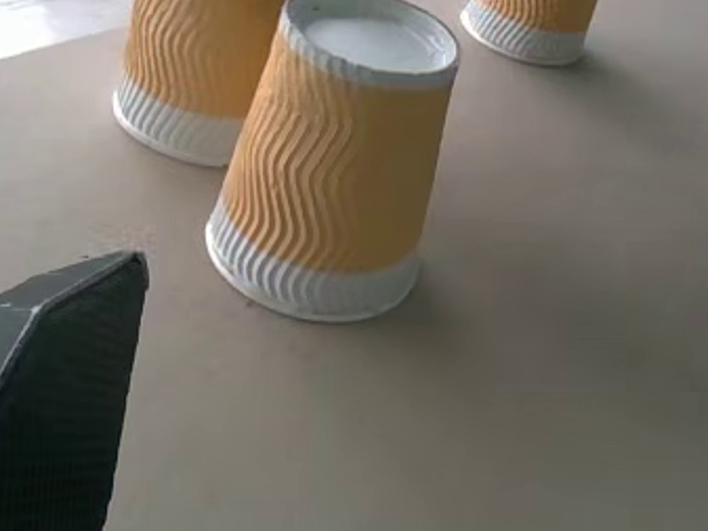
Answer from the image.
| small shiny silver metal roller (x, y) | small shiny silver metal roller not found |
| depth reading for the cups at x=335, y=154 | 23 cm |
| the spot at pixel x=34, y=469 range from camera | 7 cm |
